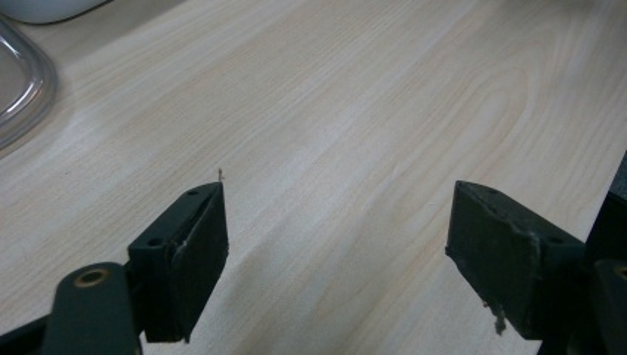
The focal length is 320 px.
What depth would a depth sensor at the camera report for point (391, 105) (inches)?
6.5

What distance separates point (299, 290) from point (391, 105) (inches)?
4.0

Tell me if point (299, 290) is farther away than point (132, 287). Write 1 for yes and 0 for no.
1

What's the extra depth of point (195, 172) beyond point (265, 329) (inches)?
1.1

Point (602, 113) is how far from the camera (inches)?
6.6

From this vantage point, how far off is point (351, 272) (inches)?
4.8

